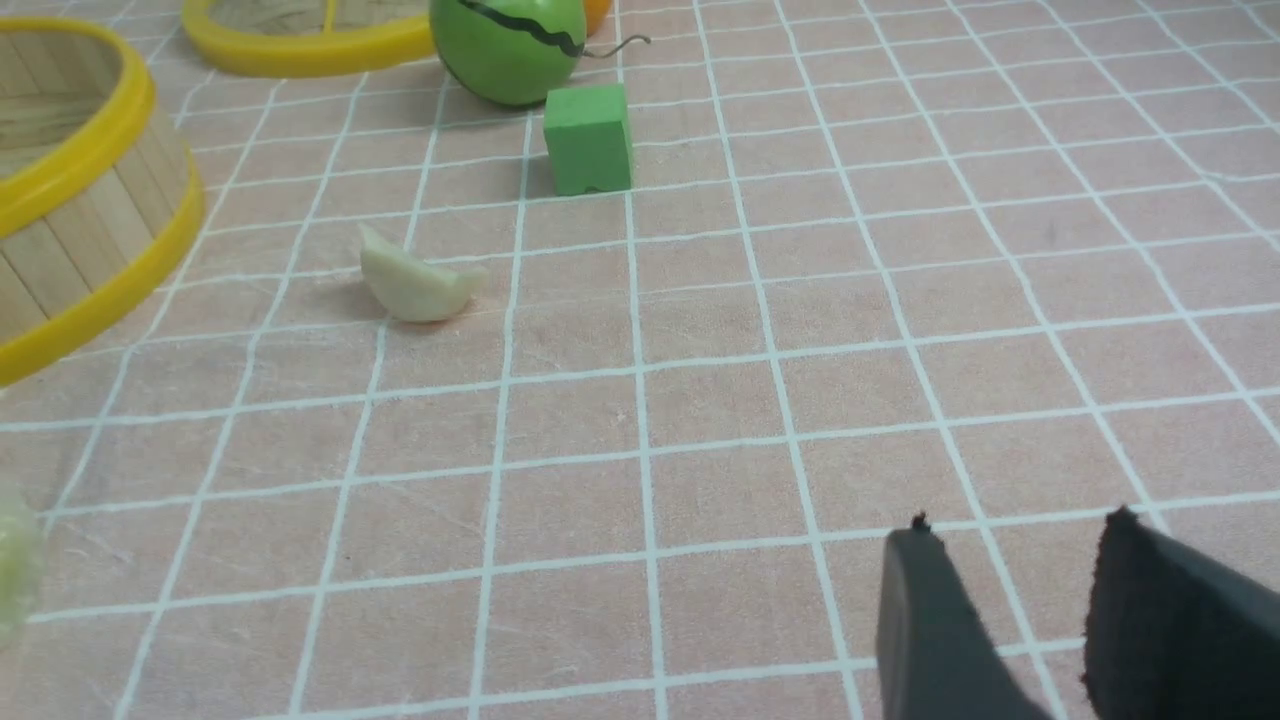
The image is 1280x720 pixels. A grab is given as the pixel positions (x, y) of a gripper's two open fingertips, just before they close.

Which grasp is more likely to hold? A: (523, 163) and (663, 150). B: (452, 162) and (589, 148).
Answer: A

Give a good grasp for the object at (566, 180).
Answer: [[532, 162], [654, 153]]

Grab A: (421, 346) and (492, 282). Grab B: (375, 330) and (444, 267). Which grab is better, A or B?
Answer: B

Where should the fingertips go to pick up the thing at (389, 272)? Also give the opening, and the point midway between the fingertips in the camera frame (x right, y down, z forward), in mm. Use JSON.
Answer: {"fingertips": [[327, 280], [514, 296]], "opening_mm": 81, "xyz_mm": [-95, -35, 360]}

